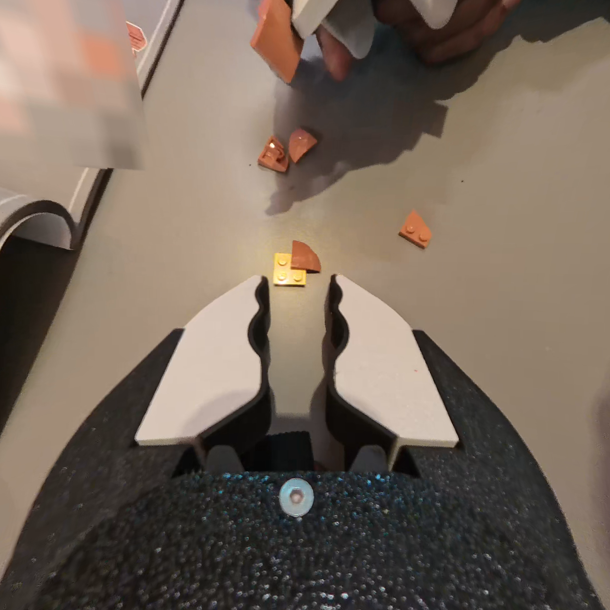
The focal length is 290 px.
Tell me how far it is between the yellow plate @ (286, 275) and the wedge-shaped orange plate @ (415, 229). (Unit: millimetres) About 73 mm
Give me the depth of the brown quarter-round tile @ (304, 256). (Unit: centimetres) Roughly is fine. About 15 cm
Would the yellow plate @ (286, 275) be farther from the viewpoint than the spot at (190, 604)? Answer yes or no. Yes
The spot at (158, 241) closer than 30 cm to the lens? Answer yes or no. Yes
